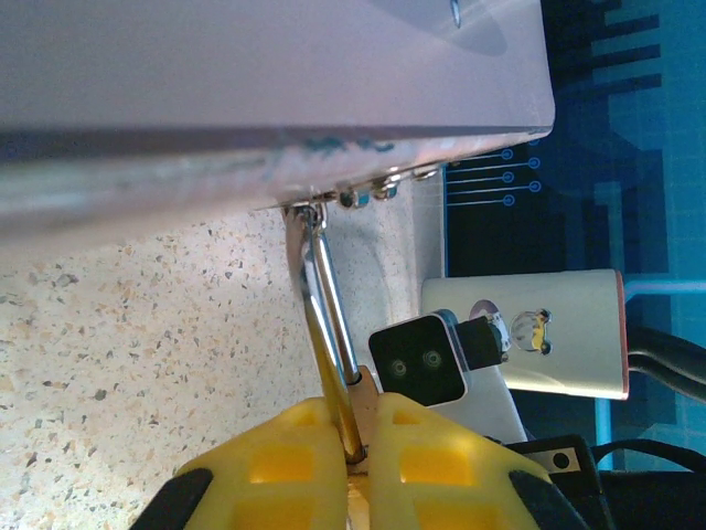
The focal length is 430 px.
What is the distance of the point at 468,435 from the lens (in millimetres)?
72

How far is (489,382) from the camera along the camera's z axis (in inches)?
7.78

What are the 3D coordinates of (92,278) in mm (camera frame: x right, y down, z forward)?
(-79, 4, 129)

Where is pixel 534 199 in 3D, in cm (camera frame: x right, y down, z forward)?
(27.9, -10.0, 65.7)

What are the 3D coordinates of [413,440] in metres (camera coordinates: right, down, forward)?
(0.010, 0.029, 0.071)

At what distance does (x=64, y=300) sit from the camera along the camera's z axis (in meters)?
0.121

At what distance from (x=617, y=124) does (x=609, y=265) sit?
0.207 m

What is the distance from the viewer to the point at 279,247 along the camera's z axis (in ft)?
0.739

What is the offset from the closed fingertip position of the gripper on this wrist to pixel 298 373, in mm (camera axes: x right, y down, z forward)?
(-32, 27, 147)

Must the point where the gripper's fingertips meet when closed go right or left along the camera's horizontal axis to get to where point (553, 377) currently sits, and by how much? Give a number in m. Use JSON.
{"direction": "right", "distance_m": 0.203}

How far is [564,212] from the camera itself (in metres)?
0.641

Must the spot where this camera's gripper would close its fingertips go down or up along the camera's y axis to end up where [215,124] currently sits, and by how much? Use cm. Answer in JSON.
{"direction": "up", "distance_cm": 5.0}

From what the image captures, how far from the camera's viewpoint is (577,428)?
0.623 metres

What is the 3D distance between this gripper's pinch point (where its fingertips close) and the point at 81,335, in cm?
8.8

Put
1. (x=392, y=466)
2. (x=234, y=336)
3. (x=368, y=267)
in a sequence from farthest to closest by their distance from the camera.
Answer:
(x=368, y=267) → (x=234, y=336) → (x=392, y=466)

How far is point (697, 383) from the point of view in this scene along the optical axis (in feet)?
1.427

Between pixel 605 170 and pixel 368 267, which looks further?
pixel 605 170

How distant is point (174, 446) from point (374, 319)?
0.702 feet

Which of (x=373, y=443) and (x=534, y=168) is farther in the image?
(x=534, y=168)

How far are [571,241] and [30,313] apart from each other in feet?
2.186

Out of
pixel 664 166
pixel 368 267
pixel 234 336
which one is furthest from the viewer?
pixel 664 166

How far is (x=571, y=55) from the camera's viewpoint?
0.648m

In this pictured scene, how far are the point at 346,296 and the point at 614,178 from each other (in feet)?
1.699

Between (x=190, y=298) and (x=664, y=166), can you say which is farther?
(x=664, y=166)

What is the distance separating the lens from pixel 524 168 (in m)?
0.665

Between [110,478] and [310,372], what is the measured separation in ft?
0.426

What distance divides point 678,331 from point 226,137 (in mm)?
709
